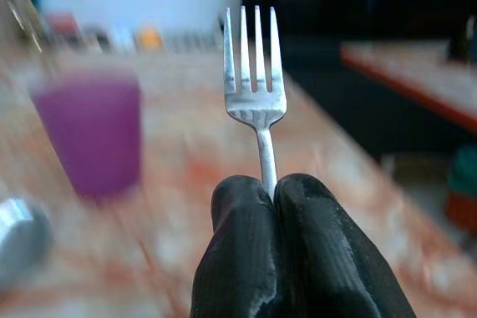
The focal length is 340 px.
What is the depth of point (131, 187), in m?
0.260
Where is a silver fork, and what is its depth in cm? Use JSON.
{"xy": [258, 108], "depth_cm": 12.5}
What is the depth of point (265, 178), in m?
0.112
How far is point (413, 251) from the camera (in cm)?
22.0
